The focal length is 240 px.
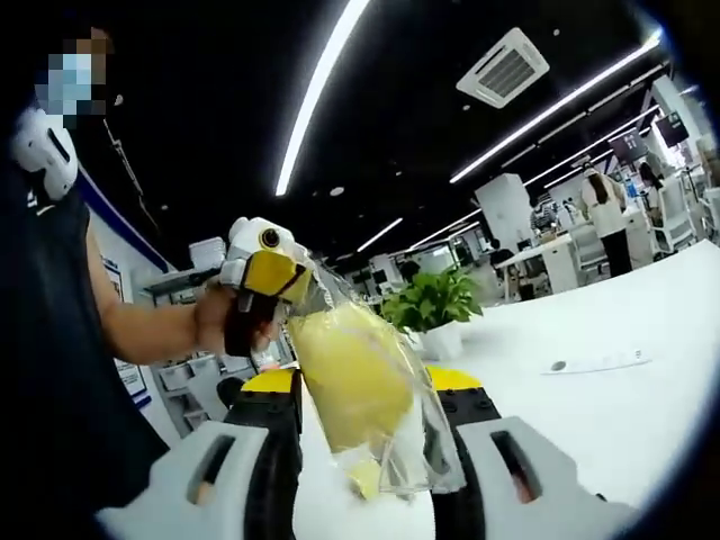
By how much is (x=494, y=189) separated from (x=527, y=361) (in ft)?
17.36

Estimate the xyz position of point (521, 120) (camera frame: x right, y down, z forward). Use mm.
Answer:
(2405, -2181, 2460)

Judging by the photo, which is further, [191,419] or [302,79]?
[191,419]

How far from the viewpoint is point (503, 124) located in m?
2.58

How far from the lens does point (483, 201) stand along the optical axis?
492.5 centimetres

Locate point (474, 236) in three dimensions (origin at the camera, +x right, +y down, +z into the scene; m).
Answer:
(2.752, -0.707, 5.318)

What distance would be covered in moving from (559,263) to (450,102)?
2316 millimetres

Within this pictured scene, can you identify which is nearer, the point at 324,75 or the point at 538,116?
the point at 324,75

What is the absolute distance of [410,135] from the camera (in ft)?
8.82

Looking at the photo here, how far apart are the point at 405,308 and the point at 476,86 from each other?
2180 millimetres

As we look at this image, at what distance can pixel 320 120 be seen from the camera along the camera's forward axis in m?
2.11

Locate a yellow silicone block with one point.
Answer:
(350, 377)

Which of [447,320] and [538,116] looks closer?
[447,320]

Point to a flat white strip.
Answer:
[595,362]

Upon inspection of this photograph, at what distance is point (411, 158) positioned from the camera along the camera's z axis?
10.601ft

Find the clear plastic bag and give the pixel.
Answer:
(388, 422)

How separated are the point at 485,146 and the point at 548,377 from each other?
3.94m

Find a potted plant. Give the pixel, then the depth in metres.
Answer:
[431, 306], 0.713 metres

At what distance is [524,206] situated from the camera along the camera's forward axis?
166.13 inches

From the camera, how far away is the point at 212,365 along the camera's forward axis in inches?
71.49

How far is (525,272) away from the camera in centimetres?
327.2
